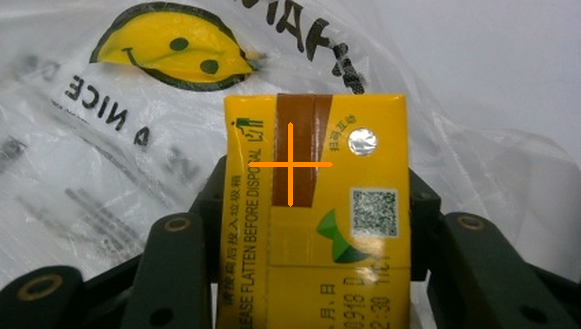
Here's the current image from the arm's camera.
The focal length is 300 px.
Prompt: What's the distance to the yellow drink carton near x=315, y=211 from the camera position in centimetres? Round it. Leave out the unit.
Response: 7

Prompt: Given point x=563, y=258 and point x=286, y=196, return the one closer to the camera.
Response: point x=286, y=196

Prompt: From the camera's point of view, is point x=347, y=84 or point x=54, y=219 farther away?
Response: point x=54, y=219

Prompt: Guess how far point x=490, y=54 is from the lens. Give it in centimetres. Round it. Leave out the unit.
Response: 17

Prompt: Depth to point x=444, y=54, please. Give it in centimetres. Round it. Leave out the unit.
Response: 18

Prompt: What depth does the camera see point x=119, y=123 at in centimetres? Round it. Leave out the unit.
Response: 19

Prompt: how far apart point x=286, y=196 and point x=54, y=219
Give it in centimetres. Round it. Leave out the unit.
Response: 18

